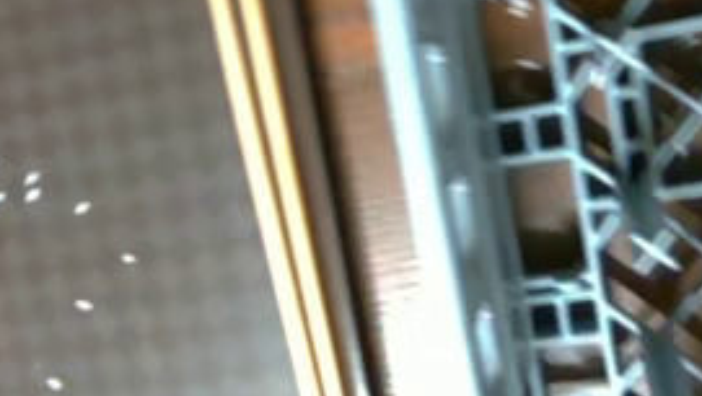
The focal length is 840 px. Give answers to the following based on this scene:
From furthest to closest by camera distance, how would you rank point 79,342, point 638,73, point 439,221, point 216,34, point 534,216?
point 79,342, point 216,34, point 534,216, point 638,73, point 439,221

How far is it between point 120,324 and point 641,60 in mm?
236

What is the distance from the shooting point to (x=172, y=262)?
35.4cm

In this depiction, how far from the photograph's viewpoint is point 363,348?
341mm

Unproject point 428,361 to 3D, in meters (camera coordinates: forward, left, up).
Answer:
(0.336, -0.031, -0.063)

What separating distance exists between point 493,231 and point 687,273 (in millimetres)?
78

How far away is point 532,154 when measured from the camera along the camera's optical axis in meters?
0.29

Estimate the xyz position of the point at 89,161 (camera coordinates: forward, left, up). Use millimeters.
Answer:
(354, 109, 16)

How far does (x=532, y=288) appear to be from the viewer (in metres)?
0.30

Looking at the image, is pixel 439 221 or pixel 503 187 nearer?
pixel 439 221

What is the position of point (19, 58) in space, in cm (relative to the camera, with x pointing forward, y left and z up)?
(35.2, 13.9, 5.9)

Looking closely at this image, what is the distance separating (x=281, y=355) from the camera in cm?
35.0

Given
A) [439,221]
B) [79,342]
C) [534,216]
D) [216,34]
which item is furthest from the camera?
[79,342]

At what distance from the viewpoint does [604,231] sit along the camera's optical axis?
0.30 metres

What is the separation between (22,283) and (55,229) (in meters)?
0.03

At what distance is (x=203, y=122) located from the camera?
0.34 m

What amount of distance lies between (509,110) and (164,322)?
0.556 ft

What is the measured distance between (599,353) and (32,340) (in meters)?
0.24

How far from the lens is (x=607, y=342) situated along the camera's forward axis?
0.988ft

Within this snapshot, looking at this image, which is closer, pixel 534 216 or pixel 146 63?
pixel 534 216

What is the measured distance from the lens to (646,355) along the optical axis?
0.909 ft

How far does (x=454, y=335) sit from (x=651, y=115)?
0.11m

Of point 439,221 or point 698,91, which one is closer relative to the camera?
point 439,221
